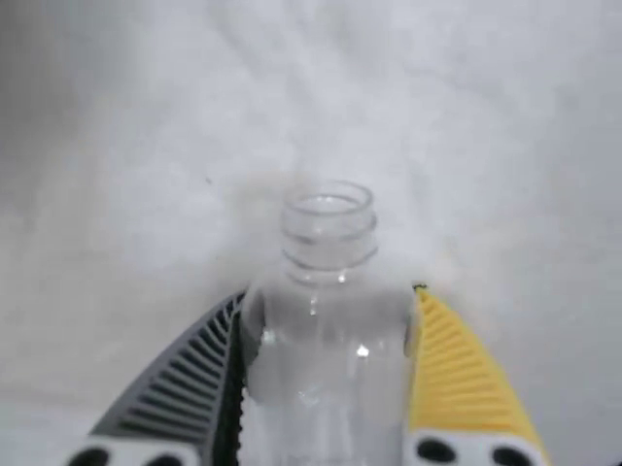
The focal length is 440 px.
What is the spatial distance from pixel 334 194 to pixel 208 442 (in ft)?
0.20

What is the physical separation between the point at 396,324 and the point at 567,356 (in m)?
0.07

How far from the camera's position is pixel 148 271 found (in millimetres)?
123

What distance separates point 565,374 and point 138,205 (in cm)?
13.9

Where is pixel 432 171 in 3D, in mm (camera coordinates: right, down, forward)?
(31, -14, 106)

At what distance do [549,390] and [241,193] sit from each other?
12.0 cm

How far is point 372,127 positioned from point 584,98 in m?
0.05

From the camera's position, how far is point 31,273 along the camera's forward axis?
0.12 m

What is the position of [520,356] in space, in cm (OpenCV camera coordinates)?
(6.8, 3.9, 13.8)

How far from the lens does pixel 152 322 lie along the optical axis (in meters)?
0.13

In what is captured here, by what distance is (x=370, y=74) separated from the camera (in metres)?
0.09

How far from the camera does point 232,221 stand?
0.374 ft

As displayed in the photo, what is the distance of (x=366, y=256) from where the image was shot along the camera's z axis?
4.46 inches

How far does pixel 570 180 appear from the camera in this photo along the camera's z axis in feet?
0.35

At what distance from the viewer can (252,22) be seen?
0.09 m

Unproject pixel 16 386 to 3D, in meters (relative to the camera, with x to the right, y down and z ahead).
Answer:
(-0.096, 0.053, 0.149)

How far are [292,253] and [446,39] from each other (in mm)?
60

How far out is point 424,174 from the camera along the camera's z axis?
4.18 inches
